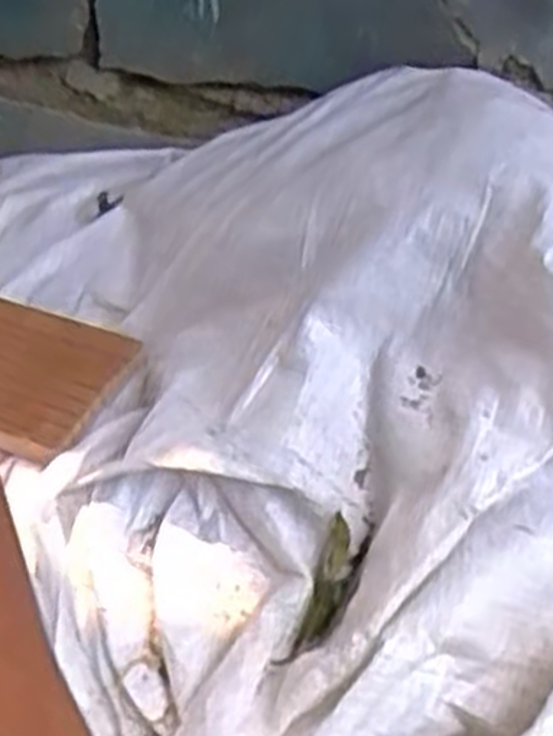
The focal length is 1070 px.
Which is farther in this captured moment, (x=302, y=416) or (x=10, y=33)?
(x=10, y=33)

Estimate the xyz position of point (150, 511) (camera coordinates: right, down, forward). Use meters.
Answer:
(-0.079, 0.089, 0.687)

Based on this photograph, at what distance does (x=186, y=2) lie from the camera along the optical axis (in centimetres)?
81.9

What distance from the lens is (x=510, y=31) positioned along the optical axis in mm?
786

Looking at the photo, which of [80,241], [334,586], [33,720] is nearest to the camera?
[33,720]

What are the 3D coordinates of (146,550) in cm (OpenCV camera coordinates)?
(-8.1, 11.2, 67.6)

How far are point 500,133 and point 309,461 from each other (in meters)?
0.240

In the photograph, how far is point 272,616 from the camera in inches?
24.77

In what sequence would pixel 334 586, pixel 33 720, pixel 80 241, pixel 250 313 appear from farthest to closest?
1. pixel 80 241
2. pixel 250 313
3. pixel 334 586
4. pixel 33 720

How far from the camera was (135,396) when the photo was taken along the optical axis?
30.36 inches

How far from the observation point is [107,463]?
0.697m

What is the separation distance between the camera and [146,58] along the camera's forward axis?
2.826 ft

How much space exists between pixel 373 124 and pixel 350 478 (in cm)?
24.1

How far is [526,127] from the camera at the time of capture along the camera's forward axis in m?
0.684

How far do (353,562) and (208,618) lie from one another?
9.2cm

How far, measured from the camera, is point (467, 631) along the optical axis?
0.591 metres

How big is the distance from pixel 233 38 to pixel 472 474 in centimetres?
41.9

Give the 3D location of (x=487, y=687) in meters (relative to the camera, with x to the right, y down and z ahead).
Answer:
(0.113, 0.170, 0.602)

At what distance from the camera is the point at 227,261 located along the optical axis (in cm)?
75.4

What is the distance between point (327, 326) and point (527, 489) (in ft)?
0.508

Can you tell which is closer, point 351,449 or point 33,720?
point 33,720

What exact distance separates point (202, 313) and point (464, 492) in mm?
244

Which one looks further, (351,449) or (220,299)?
(220,299)
